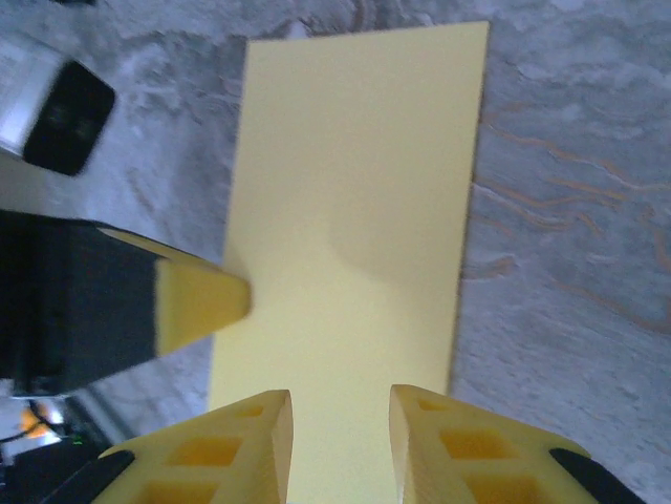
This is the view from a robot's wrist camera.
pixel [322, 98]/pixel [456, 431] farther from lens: pixel [322, 98]
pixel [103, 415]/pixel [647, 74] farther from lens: pixel [103, 415]
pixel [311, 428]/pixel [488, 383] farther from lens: pixel [311, 428]
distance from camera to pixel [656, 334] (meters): 0.110
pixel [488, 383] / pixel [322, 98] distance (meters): 0.143
